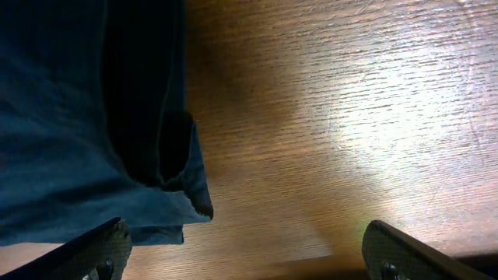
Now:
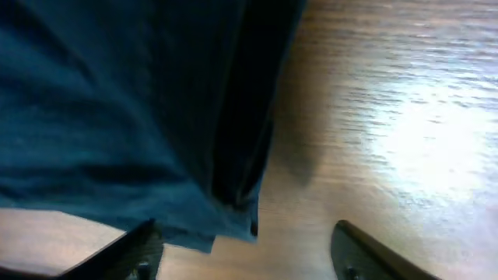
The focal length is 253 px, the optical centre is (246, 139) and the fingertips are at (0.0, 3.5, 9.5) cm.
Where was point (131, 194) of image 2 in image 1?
[98, 207]
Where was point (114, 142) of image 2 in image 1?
[73, 167]
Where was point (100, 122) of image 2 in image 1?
[59, 153]
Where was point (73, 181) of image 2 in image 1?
[48, 208]
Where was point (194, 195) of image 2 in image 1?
[152, 195]
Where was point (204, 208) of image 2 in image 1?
[164, 203]
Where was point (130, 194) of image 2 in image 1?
[97, 207]
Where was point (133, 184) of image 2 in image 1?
[97, 198]
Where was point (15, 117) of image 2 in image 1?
out of view
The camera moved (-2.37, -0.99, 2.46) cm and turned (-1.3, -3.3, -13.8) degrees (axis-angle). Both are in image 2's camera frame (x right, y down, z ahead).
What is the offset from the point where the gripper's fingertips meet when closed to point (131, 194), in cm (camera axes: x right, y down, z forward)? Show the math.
Match in image 1: (98, 207)
Lens distortion: small
Without the rotation = (98, 207) rotated by (1.3, 3.3, 13.8) degrees = (107, 165)
Shift in y = 165 − 194 = -29 px
Pixels from centre = 165 − 139 = 26 px
Depth = (focal length × move down − pixels from centre × move ahead) / shift = (253 × (-0.99) − 26 × 2.46) / (-29) = (-250.47 − 63.96) / (-29) = -314.43 / (-29) = 10.8 cm
Right of the camera = (x − centre x) × depth / focal length = (131 − 246) × 10.8 / 253 = -4.9 cm
Down from the camera = (y − centre y) × depth / focal length = (194 − 139) × 10.8 / 253 = 2.3 cm
Offset = (right, down, depth) − fingertips = (-4.9, 2.3, 10.8) − (0.0, 3.5, 9.5) = (-4.9, -1.2, 1.3) cm
Would closing now pinch that exact spot? no
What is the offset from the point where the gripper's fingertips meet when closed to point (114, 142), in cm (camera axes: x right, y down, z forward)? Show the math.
Match in image 1: (73, 167)
Lens distortion: small, but the shift is too small to rely on once the turn is undone
Estimated depth ≈ 10.3 cm
Right of the camera = (x − centre x) × depth / focal length = (114 − 246) × 10.3 / 253 = -5.4 cm
Down from the camera = (y − centre y) × depth / focal length = (142 − 139) × 10.3 / 253 = 0.1 cm
Offset = (right, down, depth) − fingertips = (-5.4, 0.1, 10.3) − (0.0, 3.5, 9.5) = (-5.4, -3.4, 0.8) cm
Would closing now pinch that exact spot? no
